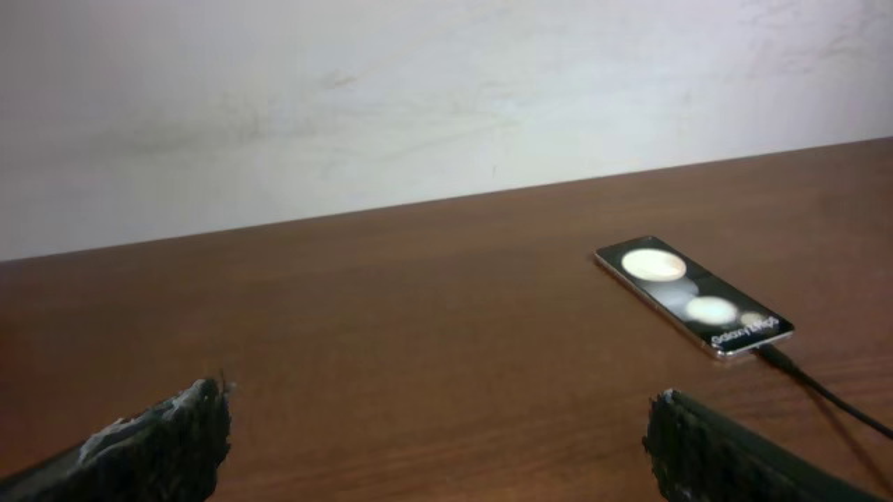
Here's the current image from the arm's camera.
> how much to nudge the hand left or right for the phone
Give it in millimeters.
214 mm right to line up with the phone.
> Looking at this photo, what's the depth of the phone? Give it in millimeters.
It's 364 mm away.
